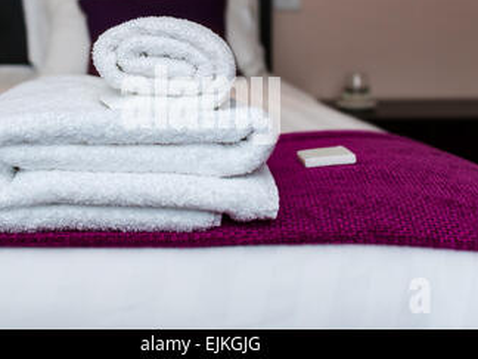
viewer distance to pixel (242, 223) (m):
1.31
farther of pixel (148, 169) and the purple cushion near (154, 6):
purple cushion near (154, 6)
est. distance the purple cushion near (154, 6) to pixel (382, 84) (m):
0.96
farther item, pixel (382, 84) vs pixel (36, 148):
pixel (382, 84)
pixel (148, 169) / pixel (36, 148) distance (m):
0.14
